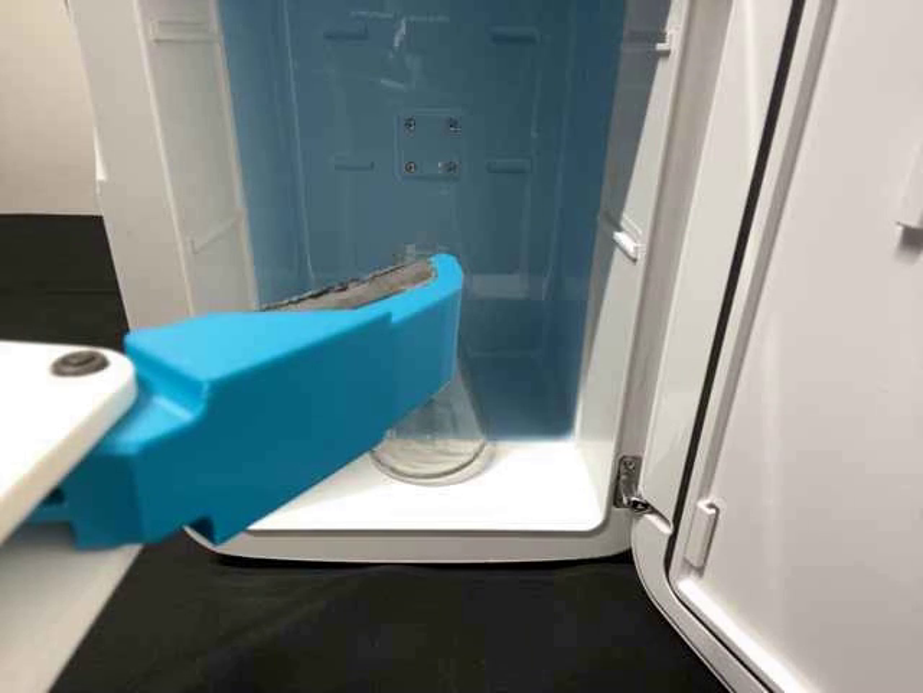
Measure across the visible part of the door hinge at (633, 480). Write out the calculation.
True span ≈ 2.9 cm
Edge pixels: (633, 455), (633, 511)
Span in pixels = 511 - 455 = 56 px
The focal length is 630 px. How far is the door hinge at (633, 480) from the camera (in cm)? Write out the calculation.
Distance from the camera = focal length · true span / span in pixels = 630 · 2.9 / 56 = 32.6 cm
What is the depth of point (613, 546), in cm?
35.7
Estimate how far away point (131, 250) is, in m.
0.277
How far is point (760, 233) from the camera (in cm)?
23.6
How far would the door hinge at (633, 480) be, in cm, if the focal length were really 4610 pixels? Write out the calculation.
Distance from the camera = focal length · true span / span in pixels = 4610 · 2.9 / 56 = 238.7 cm
